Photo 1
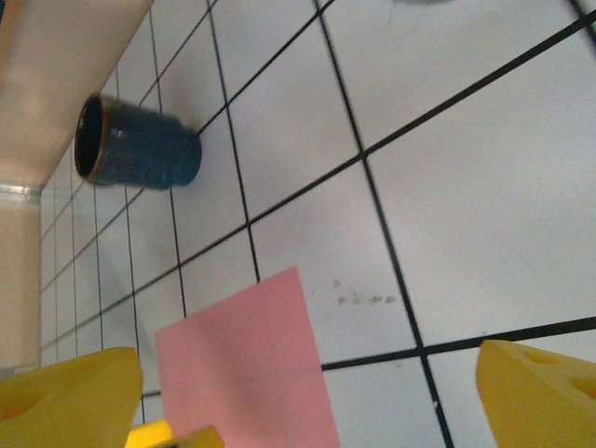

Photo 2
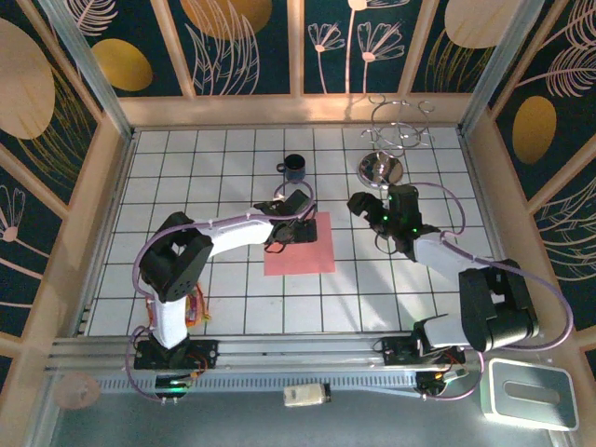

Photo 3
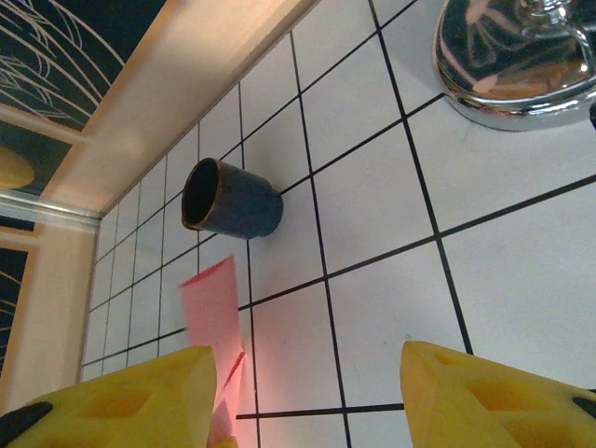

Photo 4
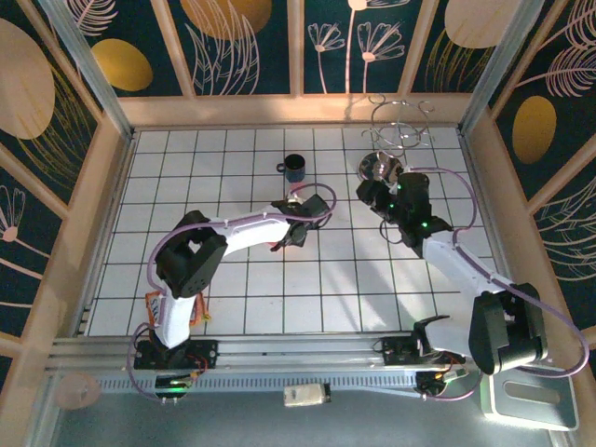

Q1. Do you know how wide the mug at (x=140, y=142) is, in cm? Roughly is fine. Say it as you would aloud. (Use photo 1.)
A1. six centimetres

